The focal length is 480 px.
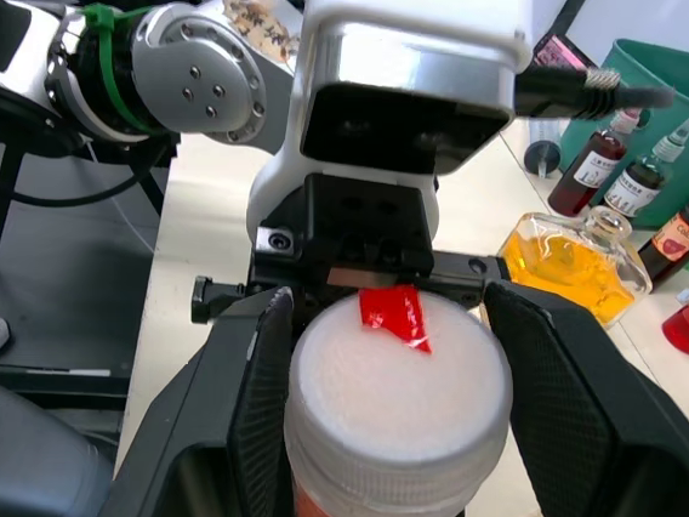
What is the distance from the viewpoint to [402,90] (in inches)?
3.26

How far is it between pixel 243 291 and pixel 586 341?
9.7cm

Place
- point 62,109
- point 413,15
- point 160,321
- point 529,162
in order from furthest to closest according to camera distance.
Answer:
1. point 529,162
2. point 160,321
3. point 62,109
4. point 413,15

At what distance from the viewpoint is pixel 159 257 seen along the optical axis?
333 millimetres

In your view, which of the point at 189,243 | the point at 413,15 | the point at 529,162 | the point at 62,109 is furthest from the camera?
the point at 529,162

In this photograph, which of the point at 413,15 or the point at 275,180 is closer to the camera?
the point at 413,15

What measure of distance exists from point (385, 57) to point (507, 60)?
0.077ft

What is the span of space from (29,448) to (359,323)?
39.7cm

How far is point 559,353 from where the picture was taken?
0.07m

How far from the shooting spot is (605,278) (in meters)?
0.35

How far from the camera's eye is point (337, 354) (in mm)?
86

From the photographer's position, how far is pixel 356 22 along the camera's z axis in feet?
0.27

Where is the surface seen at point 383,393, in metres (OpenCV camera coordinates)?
(0.007, 0.023, 0.080)

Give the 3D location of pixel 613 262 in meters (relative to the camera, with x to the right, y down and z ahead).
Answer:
(0.196, 0.003, 0.344)

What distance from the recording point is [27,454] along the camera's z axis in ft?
1.19

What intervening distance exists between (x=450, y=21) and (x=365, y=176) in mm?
51

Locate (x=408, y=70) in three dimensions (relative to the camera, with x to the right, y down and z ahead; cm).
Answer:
(1.1, -3.3, 8.3)

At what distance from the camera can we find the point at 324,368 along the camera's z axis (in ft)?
0.28

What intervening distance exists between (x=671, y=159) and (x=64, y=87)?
1.709 feet

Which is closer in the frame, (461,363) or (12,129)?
(461,363)

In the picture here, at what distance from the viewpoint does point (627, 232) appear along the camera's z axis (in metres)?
0.33

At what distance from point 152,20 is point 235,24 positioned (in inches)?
1.45

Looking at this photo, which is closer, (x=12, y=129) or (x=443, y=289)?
(x=443, y=289)
